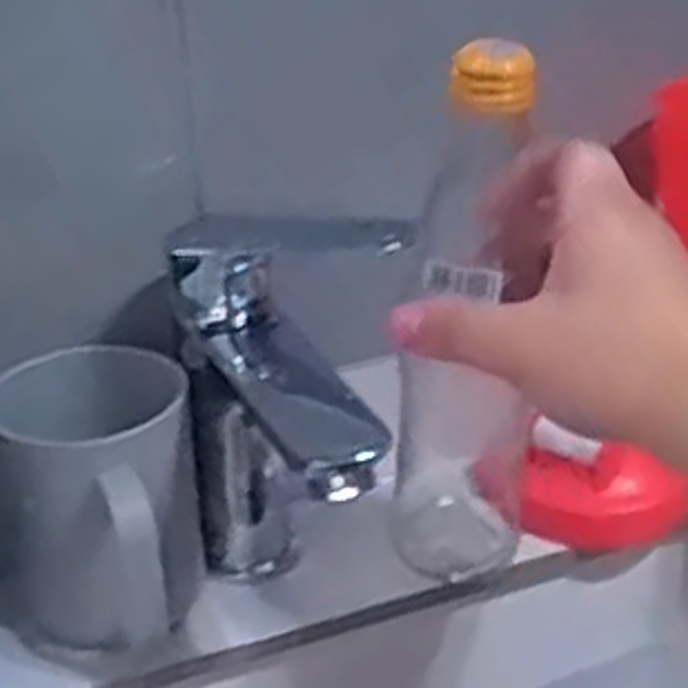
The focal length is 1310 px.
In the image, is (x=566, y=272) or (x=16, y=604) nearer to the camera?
(x=566, y=272)

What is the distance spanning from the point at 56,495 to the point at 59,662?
0.257 ft

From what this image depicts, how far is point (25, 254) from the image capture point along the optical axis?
59.3cm

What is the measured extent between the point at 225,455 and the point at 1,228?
144 millimetres

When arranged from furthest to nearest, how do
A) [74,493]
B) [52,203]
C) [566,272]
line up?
1. [52,203]
2. [74,493]
3. [566,272]

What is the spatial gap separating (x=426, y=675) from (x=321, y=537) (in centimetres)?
8.2

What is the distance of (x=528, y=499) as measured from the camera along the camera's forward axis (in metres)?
0.603

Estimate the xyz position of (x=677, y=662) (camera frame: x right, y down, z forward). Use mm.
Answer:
(164, 156, 639)

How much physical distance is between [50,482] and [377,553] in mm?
159

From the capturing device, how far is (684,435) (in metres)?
0.407

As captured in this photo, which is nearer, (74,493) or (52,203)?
(74,493)

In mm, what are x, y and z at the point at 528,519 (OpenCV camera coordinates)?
(86, 82, 607)

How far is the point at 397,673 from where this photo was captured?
59.7 centimetres

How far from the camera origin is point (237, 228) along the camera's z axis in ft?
1.761

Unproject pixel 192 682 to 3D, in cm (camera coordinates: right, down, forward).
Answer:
(-6.5, 14.4, 54.9)

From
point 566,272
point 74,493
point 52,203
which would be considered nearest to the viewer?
point 566,272

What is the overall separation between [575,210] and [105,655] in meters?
0.262

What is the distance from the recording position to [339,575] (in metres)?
0.588

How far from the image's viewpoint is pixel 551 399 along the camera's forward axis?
1.427ft

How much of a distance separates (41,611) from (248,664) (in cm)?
9.1

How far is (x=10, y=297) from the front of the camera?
59.6 centimetres

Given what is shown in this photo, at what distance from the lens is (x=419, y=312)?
47.6 cm
